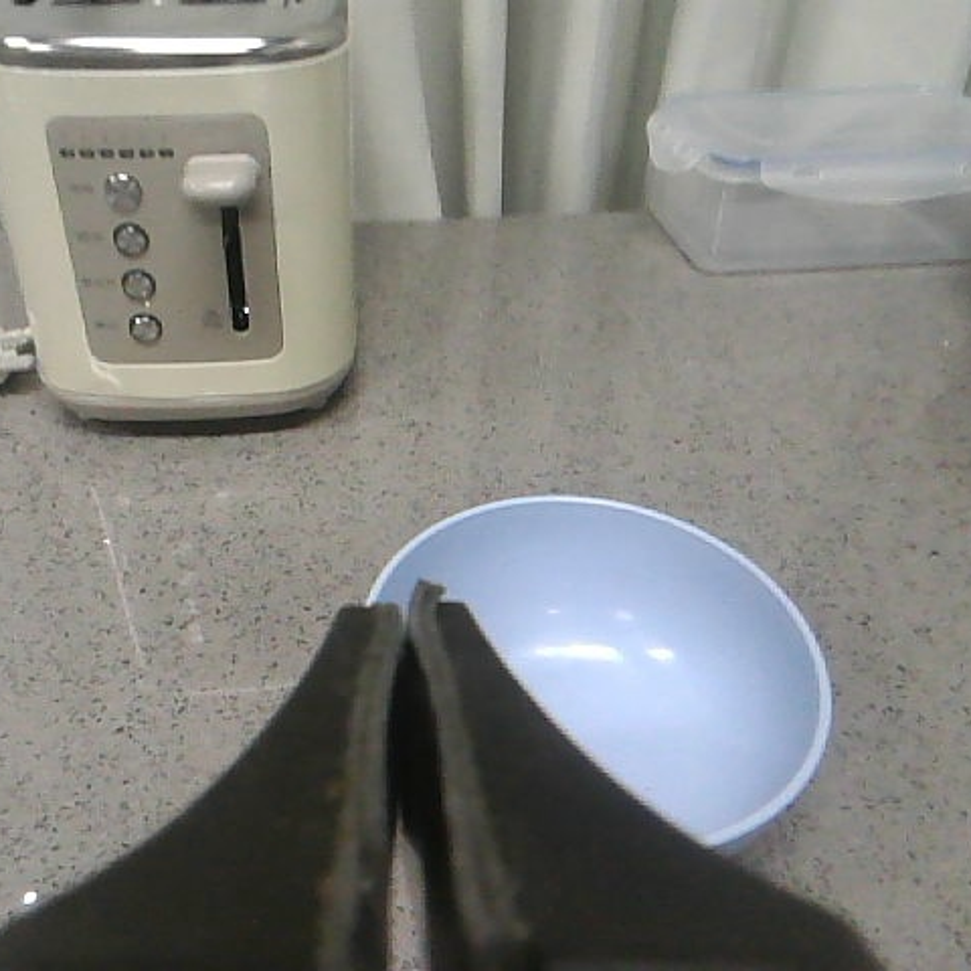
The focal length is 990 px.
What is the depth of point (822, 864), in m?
0.296
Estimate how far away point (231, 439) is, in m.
0.468
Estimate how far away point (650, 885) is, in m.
0.064
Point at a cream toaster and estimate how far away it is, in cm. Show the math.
Position in the image: (166, 203)
Opposite edges: (1, 211), (350, 211)
Size in the image = 350 - 1 = 349 px
True size ≈ 14.3 cm
Distance = focal length × true size / size in the image = 990 × 14.3 / 349 = 40.6 cm
